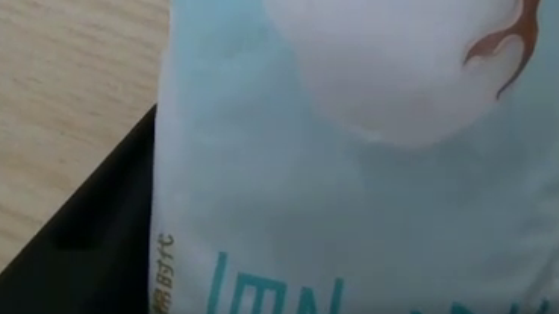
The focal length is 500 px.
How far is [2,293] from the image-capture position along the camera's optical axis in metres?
0.076

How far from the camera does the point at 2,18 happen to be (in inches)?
6.46

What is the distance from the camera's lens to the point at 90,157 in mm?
161

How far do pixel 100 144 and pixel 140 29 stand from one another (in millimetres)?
37

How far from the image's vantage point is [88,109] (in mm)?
159

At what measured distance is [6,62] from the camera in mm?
165

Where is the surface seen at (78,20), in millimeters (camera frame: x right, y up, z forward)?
(-59, 41, 157)

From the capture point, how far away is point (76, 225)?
0.085 metres

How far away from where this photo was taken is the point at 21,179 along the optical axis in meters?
0.169

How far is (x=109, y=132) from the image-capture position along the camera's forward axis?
0.158 m

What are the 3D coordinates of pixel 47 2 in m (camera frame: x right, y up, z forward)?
(-0.069, 0.047, 0.159)

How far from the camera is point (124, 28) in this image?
0.152 m

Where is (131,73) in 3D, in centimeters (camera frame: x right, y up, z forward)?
(-4.3, 2.5, 15.3)
